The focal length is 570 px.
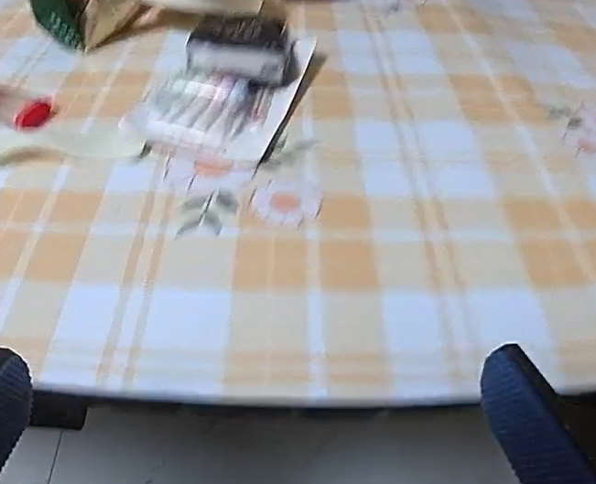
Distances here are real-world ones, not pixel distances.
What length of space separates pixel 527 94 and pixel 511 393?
23.5 cm

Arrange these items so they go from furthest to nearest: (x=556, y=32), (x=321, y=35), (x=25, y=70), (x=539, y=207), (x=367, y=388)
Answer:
(x=556, y=32), (x=321, y=35), (x=25, y=70), (x=539, y=207), (x=367, y=388)

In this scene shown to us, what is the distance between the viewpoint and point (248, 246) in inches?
7.95

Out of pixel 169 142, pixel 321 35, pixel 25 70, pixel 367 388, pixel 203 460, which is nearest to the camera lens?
pixel 367 388

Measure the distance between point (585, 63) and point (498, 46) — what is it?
0.205 ft

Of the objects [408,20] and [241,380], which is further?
[408,20]

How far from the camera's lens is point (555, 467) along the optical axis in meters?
0.081

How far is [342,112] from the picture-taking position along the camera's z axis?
267mm

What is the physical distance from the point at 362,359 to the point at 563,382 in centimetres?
6.6

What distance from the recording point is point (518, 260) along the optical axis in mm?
200

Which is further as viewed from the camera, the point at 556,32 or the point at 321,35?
the point at 556,32

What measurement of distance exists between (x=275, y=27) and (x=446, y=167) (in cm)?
12.4

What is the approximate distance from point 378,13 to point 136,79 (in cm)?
17.4

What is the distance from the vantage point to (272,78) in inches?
10.49

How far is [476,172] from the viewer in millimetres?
238

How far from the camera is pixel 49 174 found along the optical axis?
9.00 inches

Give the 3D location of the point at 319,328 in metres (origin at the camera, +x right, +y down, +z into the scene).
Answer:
(0.007, 0.028, 0.178)

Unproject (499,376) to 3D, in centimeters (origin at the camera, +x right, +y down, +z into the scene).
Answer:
(4.1, 2.8, 10.7)

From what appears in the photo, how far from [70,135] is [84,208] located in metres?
0.054

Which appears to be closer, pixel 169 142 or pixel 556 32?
pixel 169 142

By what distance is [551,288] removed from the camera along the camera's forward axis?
190 mm

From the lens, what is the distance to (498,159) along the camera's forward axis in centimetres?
24.4

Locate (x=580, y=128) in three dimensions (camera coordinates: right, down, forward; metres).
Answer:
(0.150, -0.057, 0.268)
